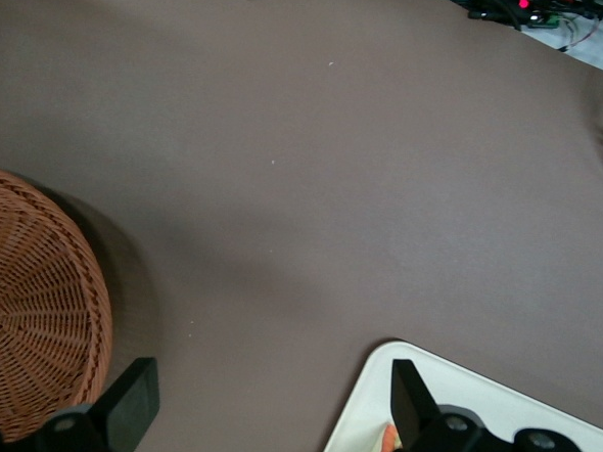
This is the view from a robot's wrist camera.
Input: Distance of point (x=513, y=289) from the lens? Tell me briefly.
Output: About 15.7 inches.
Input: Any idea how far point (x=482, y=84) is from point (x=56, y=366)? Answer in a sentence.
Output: It comes to 20.2 inches.
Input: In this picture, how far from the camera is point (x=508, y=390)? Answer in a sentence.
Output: Point (x=508, y=390) sits about 15.6 inches away.
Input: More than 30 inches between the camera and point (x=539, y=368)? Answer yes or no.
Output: No
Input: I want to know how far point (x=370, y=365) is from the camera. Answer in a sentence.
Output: The camera is 15.7 inches from point (x=370, y=365).
